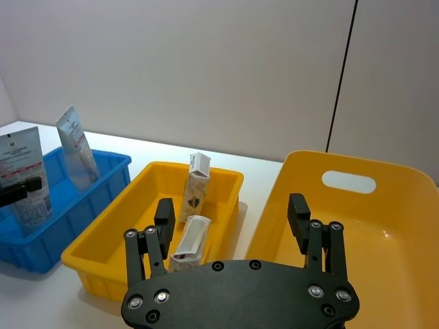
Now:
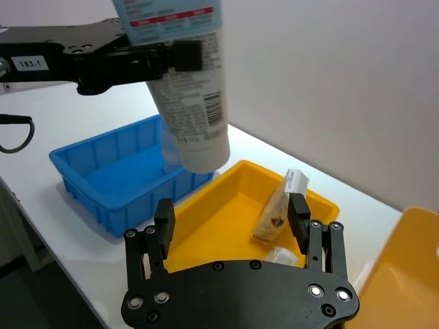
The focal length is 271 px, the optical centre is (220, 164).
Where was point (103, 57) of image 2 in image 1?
out of view
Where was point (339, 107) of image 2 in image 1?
[223, 95]
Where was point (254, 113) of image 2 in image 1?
[156, 122]
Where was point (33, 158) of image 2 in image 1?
out of view
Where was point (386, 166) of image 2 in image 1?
[275, 133]
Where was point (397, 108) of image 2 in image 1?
[265, 83]
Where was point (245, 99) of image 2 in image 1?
[143, 112]
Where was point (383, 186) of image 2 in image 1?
[279, 150]
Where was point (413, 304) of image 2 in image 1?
hidden
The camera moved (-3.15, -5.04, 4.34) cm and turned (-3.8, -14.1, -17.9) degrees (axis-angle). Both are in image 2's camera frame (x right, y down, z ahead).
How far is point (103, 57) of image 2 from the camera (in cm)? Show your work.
In image 1: out of view, so can't triangulate
Depth by eye ≈ 14.8 cm
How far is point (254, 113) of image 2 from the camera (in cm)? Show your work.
In image 1: (156, 122)
Lens distortion: small
With the camera's turn undone = (156, 122) rotated by (3.8, 14.1, 17.9) degrees = (241, 97)
Disparity in y = 97 - 113 = -16 px
Pixels from centre = 97 - 164 = -67 px
Depth = (focal length · move down - pixels from centre · move ahead) / disparity = (271 · (-5.04) - (-67) · 4.34) / (-16) = (-1365.84 - (-290.78)) / (-16) = -1075.06 / (-16) = 67.2 cm
